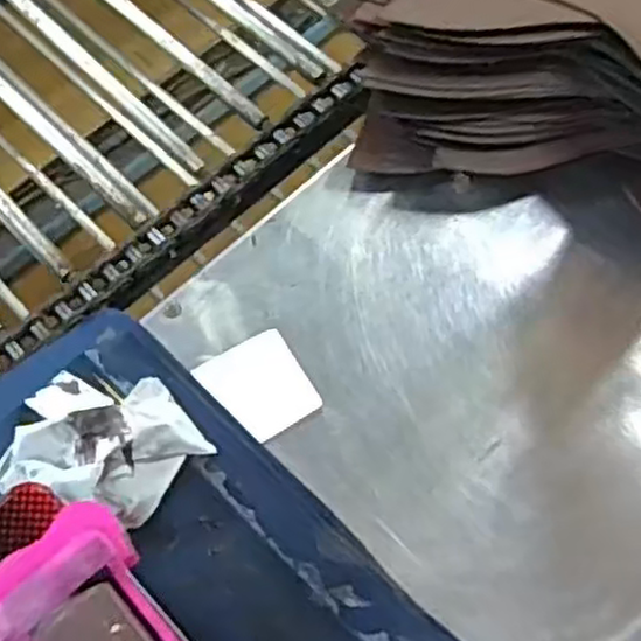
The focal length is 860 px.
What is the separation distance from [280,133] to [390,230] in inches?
4.14

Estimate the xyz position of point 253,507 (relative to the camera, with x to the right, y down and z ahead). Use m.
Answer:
(-0.037, 0.095, 0.462)

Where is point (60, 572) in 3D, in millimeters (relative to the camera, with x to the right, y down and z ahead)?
(-94, 91, 309)

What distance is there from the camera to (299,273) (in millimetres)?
523

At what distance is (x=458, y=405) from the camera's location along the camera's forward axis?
50.2 centimetres

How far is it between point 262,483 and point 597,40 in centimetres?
31.8

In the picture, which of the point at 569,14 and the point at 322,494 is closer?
the point at 322,494

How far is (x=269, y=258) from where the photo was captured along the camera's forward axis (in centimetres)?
52.4

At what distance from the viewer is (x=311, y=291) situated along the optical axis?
1.704 ft

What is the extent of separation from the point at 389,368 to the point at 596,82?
208 millimetres

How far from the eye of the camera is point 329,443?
48.7cm

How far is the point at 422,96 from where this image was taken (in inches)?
21.16

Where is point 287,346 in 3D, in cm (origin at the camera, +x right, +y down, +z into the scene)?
(-2.1, 1.3, 50.1)

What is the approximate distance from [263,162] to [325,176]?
47mm

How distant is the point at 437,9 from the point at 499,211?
0.129 meters

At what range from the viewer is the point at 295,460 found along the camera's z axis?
1.572 feet

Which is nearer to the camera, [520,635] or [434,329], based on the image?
[520,635]

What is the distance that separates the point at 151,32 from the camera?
59.3 centimetres

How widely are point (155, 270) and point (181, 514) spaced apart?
15.9 cm

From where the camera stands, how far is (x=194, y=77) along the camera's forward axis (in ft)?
1.928
